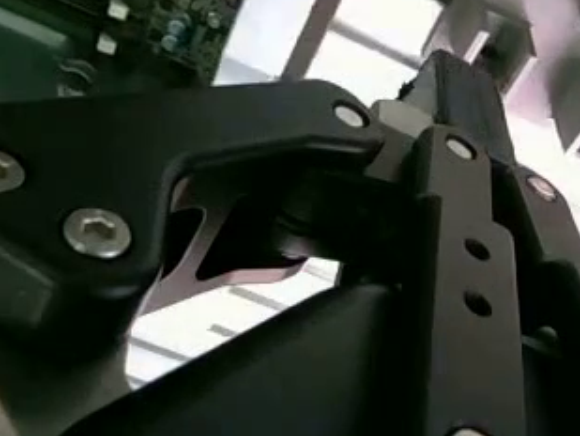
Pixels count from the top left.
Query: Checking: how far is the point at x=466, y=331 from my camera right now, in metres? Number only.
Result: 0.080
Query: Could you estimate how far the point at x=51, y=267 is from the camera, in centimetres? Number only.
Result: 7.4
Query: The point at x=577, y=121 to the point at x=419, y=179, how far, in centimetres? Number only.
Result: 27.4
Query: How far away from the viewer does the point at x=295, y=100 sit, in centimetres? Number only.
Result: 11.4
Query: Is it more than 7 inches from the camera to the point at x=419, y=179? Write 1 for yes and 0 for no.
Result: 0
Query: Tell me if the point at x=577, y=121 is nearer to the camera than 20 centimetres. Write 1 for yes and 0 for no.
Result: 0
